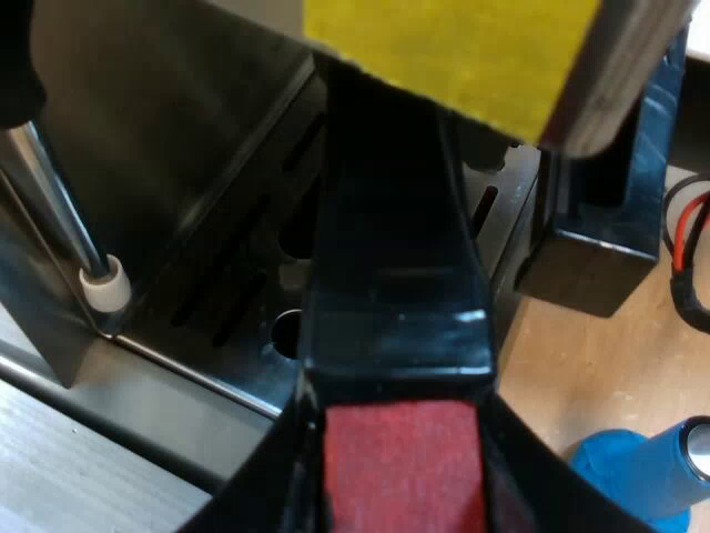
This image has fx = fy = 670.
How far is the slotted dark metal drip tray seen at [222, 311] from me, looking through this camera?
Roughly 235mm.
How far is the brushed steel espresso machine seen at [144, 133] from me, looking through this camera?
Roughly 200mm.
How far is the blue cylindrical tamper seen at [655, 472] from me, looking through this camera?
Roughly 233mm.
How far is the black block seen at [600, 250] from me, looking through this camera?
Roughly 124mm.
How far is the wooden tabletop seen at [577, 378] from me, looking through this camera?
Roughly 303mm.
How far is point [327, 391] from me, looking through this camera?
Roughly 82mm.
